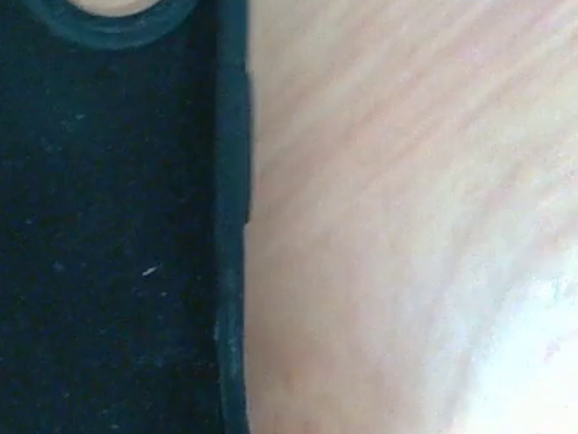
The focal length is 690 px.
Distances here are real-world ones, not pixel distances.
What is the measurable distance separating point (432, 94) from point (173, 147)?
1.37 inches

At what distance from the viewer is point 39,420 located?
0.084 metres

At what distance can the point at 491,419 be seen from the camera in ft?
0.326

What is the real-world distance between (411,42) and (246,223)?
0.103 ft

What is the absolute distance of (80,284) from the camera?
8.3 cm

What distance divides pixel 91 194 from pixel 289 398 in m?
0.040

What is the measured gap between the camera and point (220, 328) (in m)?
0.086

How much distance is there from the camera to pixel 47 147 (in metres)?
0.081

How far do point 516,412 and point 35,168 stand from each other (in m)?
0.074

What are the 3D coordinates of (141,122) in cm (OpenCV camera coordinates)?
(-1.8, -1.1, 8.1)

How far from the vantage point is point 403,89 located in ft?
0.302

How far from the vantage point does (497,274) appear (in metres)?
0.096

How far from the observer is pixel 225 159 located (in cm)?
8.3

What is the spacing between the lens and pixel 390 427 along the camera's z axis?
9.8cm

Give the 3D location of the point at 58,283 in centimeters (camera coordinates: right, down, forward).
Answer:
(-2.9, 0.8, 8.3)

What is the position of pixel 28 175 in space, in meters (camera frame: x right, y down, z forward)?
(-0.031, -0.005, 0.081)

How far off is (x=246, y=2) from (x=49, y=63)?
0.024 metres
